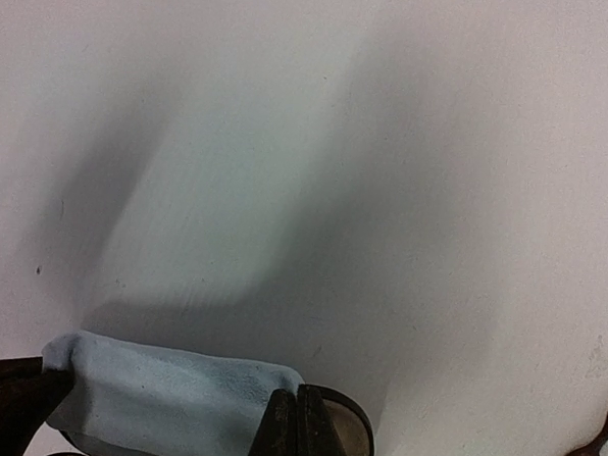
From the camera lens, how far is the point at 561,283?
0.420 ft

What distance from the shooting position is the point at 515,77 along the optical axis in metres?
0.143

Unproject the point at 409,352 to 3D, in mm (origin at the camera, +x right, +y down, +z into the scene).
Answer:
(44, 51, 134)

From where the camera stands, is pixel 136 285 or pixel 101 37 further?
pixel 101 37

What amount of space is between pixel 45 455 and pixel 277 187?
222 millimetres

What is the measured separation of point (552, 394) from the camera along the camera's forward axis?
12.1 cm

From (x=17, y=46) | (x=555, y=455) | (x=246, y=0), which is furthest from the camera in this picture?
(x=17, y=46)

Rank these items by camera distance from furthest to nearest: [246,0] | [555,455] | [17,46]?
[17,46], [246,0], [555,455]

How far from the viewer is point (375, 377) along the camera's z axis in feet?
0.440

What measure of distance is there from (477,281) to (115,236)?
0.169 meters

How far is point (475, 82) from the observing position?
0.478 ft

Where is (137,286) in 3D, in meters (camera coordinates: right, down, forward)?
(-0.079, 0.028, 0.153)

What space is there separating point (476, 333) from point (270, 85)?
14.5 cm

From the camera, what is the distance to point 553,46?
0.468 feet

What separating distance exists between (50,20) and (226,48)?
18.2 centimetres

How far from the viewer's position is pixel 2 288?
166mm

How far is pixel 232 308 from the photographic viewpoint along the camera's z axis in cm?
14.6

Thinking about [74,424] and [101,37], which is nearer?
[74,424]

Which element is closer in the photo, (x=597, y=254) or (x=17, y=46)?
(x=597, y=254)

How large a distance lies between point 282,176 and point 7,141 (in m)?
0.207

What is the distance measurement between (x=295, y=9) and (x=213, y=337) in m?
0.169

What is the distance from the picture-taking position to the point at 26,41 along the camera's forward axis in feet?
0.651

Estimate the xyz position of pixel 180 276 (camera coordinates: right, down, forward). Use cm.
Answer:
(-5.6, 2.2, 15.0)
